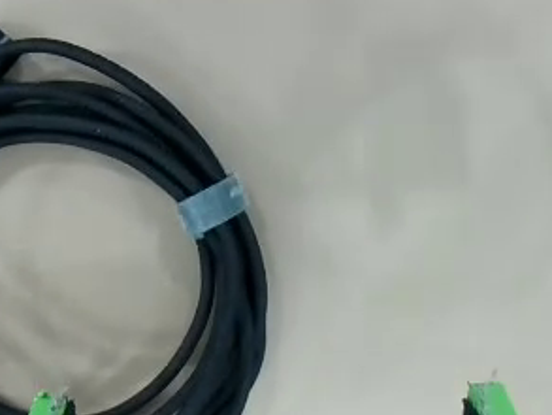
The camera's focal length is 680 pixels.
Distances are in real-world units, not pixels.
point-to-point distance pixel (283, 414)–pixel (29, 323): 8.8cm
range to pixel (392, 36): 20.3cm
pixel (51, 234) range from camera: 20.3cm
pixel (283, 414) camera depth: 21.8cm
